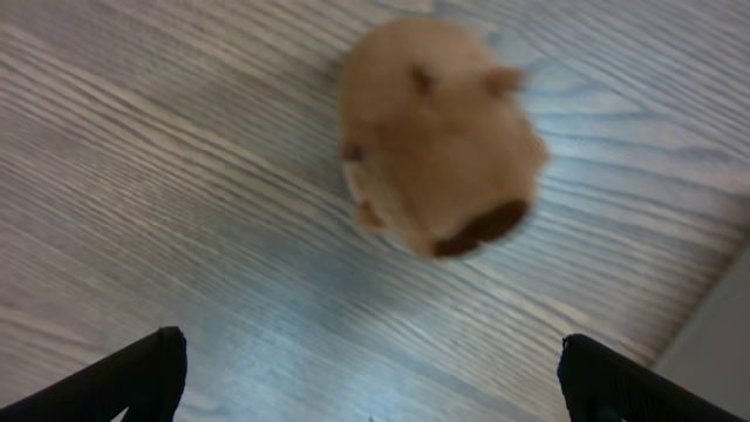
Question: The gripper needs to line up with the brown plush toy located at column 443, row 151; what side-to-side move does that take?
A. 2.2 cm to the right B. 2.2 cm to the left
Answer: A

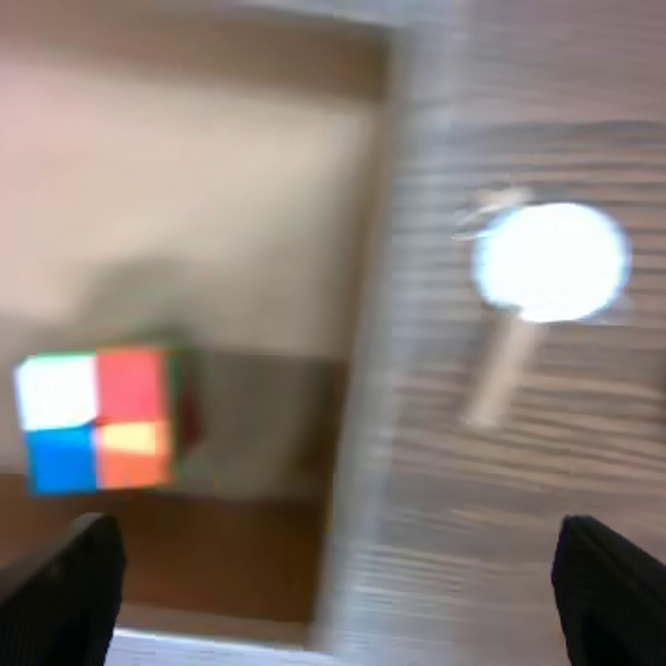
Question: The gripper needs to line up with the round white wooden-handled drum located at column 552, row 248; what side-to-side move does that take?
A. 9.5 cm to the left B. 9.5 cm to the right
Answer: B

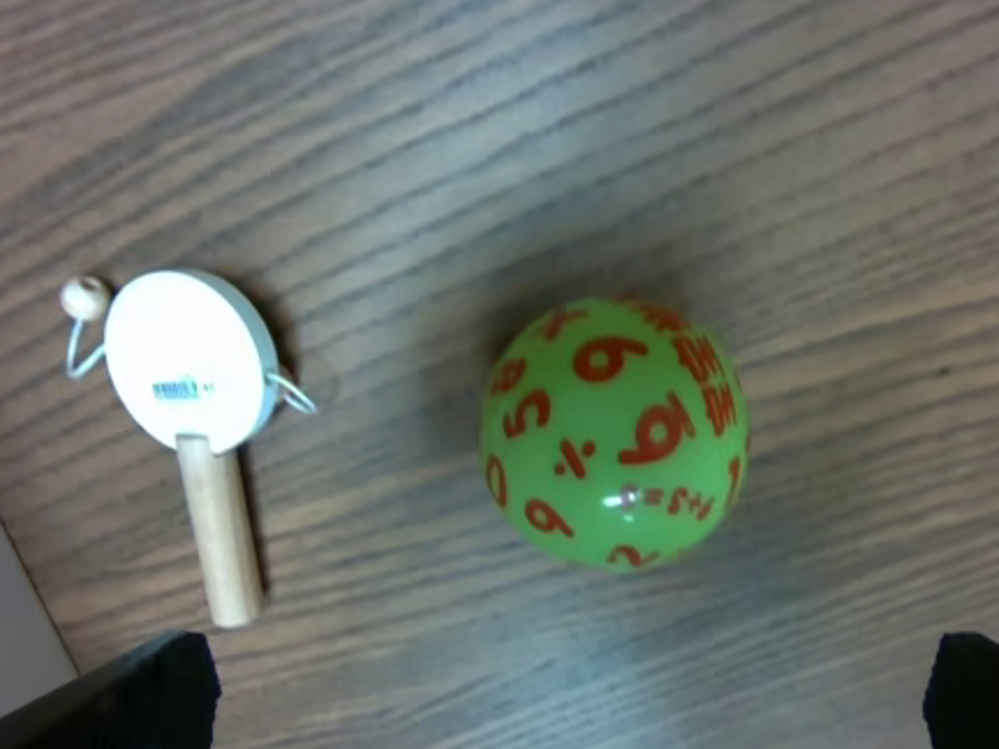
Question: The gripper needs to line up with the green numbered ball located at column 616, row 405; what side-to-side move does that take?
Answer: 1.1 cm to the right

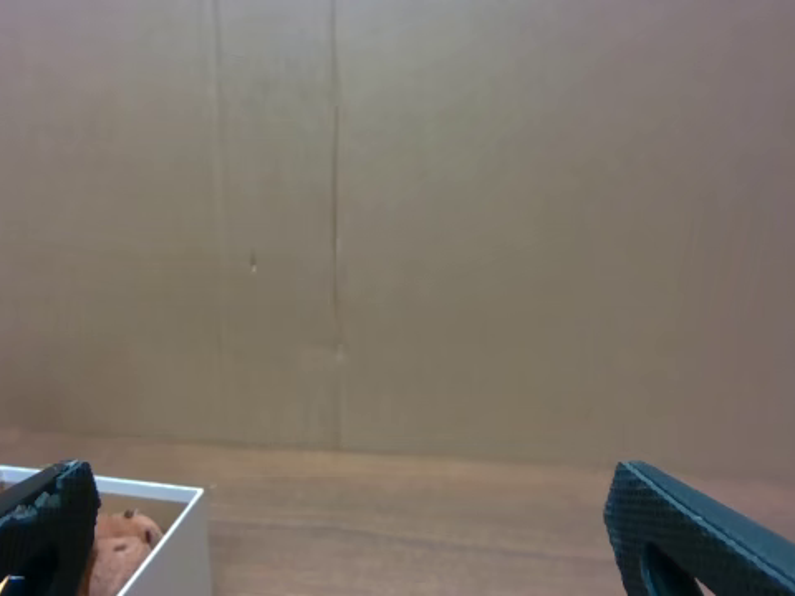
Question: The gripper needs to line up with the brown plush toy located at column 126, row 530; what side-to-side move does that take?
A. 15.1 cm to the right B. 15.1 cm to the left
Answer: B

